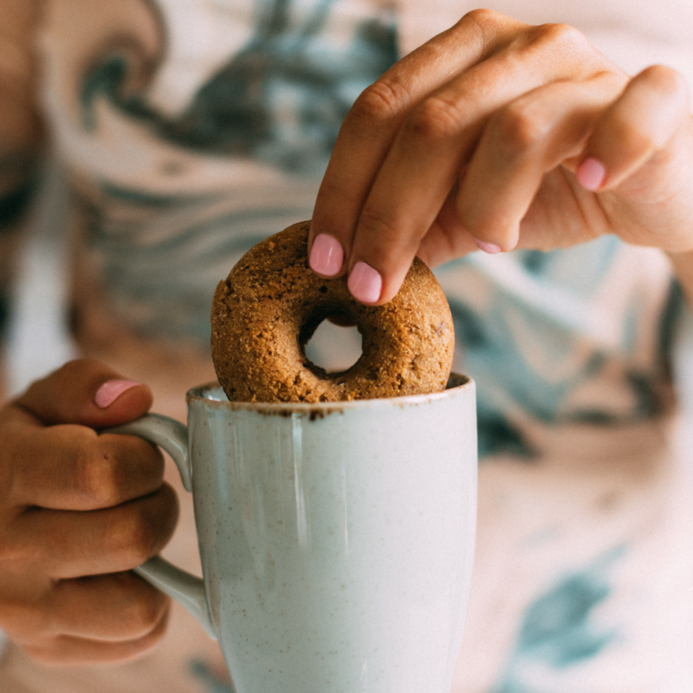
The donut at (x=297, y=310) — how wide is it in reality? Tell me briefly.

It's about 6.9 cm across.

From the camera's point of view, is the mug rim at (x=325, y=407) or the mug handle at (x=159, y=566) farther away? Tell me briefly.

I think the mug handle.

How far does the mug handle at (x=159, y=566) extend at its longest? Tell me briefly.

around 7.1 cm

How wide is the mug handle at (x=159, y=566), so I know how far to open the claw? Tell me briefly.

My estimate is 3.0 cm.

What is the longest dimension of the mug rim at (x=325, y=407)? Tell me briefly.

I make the mug rim at (x=325, y=407) about 7.6 cm.

